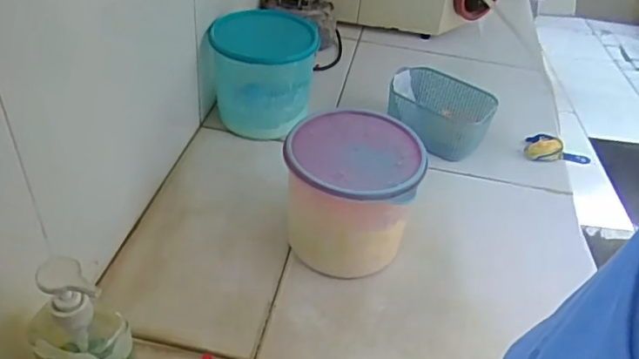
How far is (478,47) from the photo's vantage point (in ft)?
3.849

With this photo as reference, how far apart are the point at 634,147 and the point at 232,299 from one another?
7.126 feet

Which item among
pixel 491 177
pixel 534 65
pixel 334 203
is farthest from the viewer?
pixel 534 65

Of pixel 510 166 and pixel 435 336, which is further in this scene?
pixel 510 166

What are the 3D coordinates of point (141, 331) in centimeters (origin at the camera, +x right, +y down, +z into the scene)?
(-19.7, 16.8, 62.0)

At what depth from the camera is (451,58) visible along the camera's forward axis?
3.843ft

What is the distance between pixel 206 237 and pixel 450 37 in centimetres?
71.9

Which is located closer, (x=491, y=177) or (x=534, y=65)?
(x=491, y=177)

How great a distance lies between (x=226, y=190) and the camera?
2.682 ft

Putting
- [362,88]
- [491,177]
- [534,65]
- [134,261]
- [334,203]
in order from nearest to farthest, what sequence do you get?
[334,203]
[134,261]
[491,177]
[362,88]
[534,65]

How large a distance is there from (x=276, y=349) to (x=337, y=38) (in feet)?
2.431

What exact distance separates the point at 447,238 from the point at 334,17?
1.942ft

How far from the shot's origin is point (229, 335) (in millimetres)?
626

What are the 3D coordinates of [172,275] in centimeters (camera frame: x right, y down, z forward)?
(-18.0, 11.8, 68.7)

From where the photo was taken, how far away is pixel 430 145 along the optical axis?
0.893 metres

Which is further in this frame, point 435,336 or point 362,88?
point 362,88

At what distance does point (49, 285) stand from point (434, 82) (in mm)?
668

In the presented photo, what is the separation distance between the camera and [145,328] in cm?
62.3

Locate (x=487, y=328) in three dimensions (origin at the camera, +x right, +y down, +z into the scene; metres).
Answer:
(0.203, 0.180, 0.676)

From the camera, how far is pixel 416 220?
2.447 feet

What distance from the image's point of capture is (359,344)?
25.11 inches

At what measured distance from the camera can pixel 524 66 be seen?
3.879ft

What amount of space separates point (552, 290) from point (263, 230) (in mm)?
385
